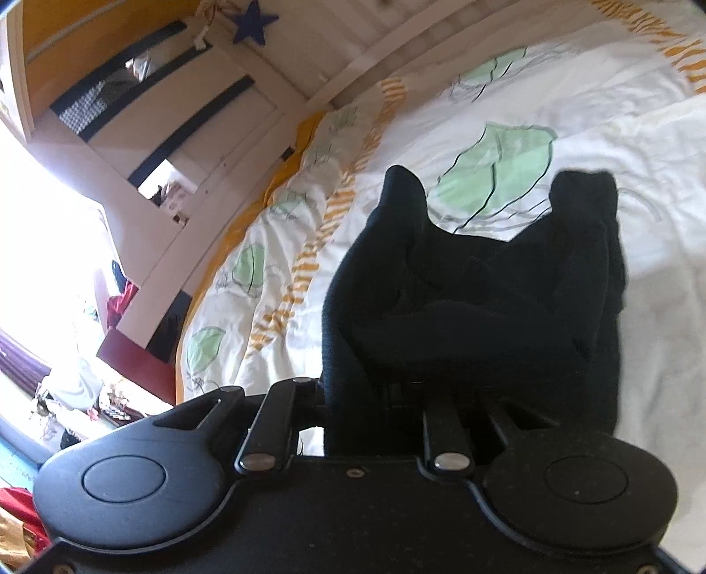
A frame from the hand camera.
Please compare pixel (294, 193) and pixel (214, 477) and say which is nearer to the camera.
a) pixel (214, 477)
b) pixel (294, 193)
a
Please compare pixel (199, 197) and pixel (272, 108) and say which is nearer to the camera.
a) pixel (199, 197)
b) pixel (272, 108)
a
Length of the straight line joining the blue star at (253, 22) and pixel (227, 66)?
a) 23 centimetres
b) 7 centimetres
c) 4 centimetres
d) 13 centimetres
a
How far back from the lens is the blue star at (253, 22)?
a) 260 centimetres
b) 101 centimetres
c) 162 centimetres
b
Tell me the distance between the camera and pixel (227, 66).
a) 109 centimetres
b) 17 centimetres
c) 59 centimetres
d) 32 centimetres
a
How long would a straight line from pixel (214, 477) to pixel (272, 108) be?
a) 432 centimetres
b) 148 centimetres
c) 212 centimetres
d) 303 centimetres
b
Now find how far pixel (377, 61) is from pixel (294, 193).
a) 66 centimetres
b) 30 centimetres
a
Report the point-to-point distance between pixel (199, 197) and pixel (256, 46).
a) 79 centimetres
b) 47 centimetres
c) 135 centimetres
a
